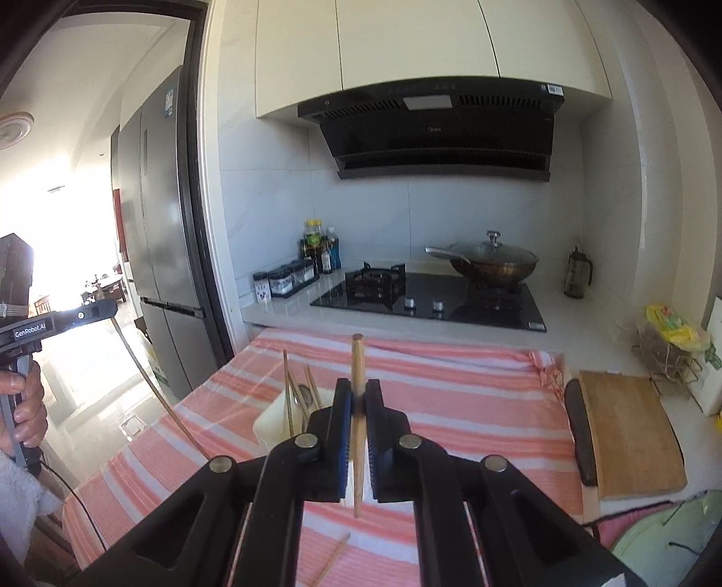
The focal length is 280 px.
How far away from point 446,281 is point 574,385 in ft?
2.25

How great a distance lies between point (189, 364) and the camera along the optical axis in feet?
4.05

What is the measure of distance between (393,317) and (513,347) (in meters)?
0.35

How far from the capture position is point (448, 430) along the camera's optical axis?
46.0 centimetres

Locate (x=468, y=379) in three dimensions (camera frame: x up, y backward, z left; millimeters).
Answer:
(-155, -589, -258)

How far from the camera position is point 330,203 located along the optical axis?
1271mm

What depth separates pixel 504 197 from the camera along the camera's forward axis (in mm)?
944

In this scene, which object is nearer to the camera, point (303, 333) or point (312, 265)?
point (303, 333)

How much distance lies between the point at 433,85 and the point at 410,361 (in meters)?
0.80

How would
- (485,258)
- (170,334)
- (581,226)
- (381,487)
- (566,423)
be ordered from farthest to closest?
(170,334) → (581,226) → (485,258) → (566,423) → (381,487)

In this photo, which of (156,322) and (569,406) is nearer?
(569,406)

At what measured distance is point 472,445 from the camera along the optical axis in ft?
1.37

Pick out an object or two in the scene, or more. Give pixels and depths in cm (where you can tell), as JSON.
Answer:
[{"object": "fridge", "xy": [167, 253], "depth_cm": 96.6}, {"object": "cream utensil holder", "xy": [275, 425], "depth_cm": 37.9}, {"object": "cutting board", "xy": [627, 434]}, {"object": "pink-striped cloth", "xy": [474, 398], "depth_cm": 53.0}, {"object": "loose chopstick", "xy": [331, 562]}]

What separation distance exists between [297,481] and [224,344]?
1044 mm

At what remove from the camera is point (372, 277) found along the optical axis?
39.80 inches

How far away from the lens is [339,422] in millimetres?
87

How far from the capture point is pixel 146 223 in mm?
983

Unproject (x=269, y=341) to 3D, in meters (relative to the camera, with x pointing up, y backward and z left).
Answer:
(-0.090, -0.826, 0.269)
